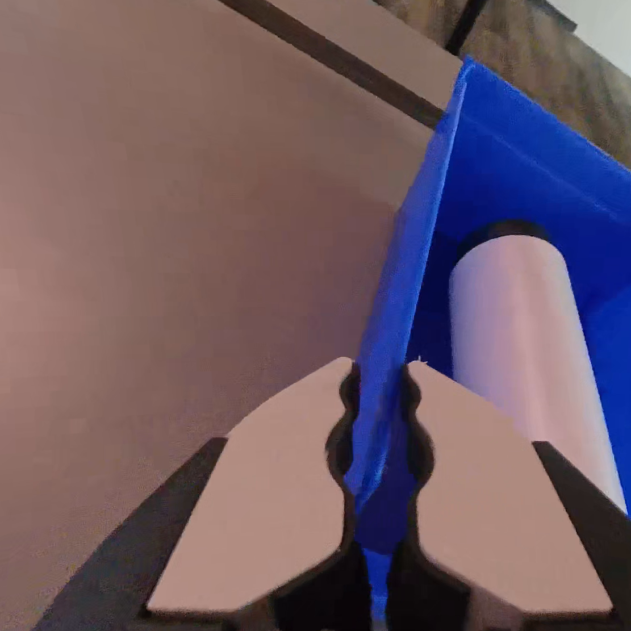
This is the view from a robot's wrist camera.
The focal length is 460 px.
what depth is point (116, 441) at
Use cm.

approximately 18.9 cm

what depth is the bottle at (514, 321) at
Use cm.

approximately 22.1 cm

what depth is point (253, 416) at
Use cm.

approximately 10.2 cm

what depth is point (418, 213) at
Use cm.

approximately 22.0 cm

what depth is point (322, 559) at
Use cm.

approximately 6.6 cm

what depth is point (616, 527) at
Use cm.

approximately 6.5 cm

